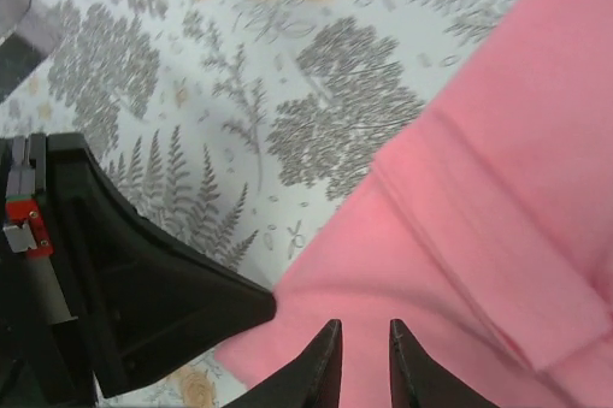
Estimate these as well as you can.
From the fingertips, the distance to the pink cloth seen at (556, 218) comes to 4 in.
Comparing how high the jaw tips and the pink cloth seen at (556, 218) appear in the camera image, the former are lower.
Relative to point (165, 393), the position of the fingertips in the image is higher.
